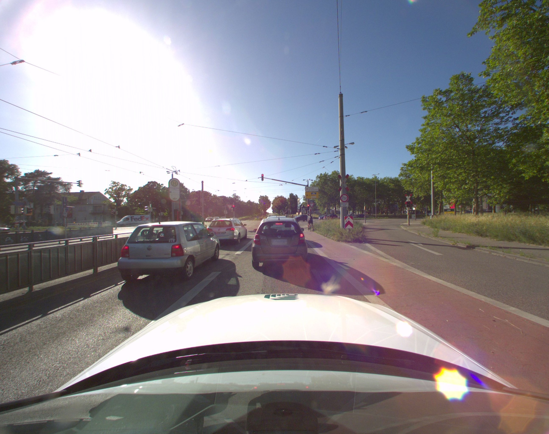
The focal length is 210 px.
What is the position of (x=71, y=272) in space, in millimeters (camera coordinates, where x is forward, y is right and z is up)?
(4943, -4983, -1349)

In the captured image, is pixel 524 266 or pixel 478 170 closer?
pixel 524 266

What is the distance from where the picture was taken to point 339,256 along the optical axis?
7.81 meters

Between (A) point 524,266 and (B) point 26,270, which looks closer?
(B) point 26,270

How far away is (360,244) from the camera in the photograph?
35.5 ft

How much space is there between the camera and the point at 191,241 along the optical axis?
213 inches

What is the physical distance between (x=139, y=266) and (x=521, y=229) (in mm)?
14864

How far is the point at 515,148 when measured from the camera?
19059 millimetres

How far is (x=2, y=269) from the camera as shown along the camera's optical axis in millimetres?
3734

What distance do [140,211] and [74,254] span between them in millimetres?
83574

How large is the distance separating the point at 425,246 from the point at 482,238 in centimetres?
438

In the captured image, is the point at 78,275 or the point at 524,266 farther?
the point at 524,266

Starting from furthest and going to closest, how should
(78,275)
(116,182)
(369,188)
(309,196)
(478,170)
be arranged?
(369,188) → (116,182) → (309,196) → (478,170) → (78,275)

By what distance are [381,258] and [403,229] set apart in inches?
649

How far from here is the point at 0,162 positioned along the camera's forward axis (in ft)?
187

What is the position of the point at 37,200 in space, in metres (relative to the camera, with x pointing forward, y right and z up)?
(58.45, -68.42, 4.31)

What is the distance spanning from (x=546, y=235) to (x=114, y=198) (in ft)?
267

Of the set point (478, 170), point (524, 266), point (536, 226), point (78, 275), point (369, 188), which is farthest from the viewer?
point (369, 188)

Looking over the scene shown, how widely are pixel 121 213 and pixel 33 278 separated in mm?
58998

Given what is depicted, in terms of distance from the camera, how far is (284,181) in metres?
28.5

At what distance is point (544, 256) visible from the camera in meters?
6.51

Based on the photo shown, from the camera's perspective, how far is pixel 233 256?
7.94 meters

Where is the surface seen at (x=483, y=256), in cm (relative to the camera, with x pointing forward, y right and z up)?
(760, 760, -149)
